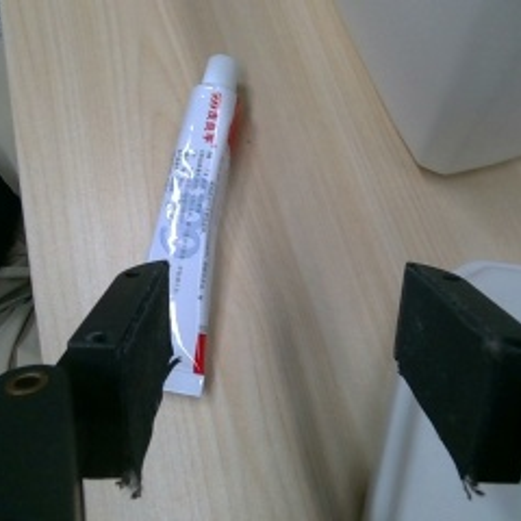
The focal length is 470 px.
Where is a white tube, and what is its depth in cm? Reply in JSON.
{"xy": [189, 213], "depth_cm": 17.5}
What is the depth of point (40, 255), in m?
0.197
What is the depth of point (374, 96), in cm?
20.0
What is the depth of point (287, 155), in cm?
19.6
